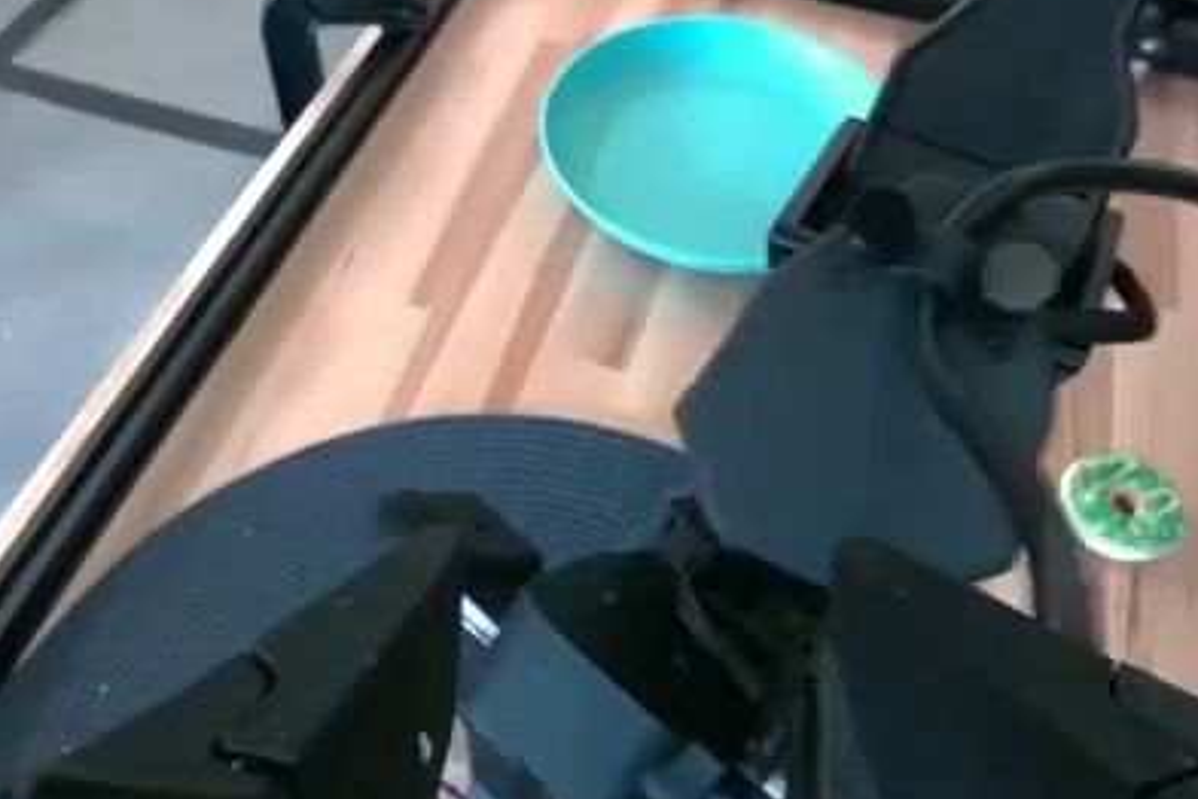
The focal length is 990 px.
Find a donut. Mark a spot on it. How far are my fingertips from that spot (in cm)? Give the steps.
Where the fingertips would meet: at (671, 586), depth ≈ 11.0 cm
Donut: at (1117, 495), depth ≈ 42.6 cm
Forward = object depth - fingertip depth = 42.6 - 11.0 = 31.6 cm
Right of the fingertips ≈ 22.3 cm
Down from the fingertips ≈ 1.7 cm
Distance = sqrt(forward^2 + right^2 + down^2) = sqrt(31.6^2 + 22.3^2 + 1.7^2) = 38.7 cm
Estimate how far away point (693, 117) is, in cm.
58.1
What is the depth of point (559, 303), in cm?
49.7
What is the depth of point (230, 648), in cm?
38.8
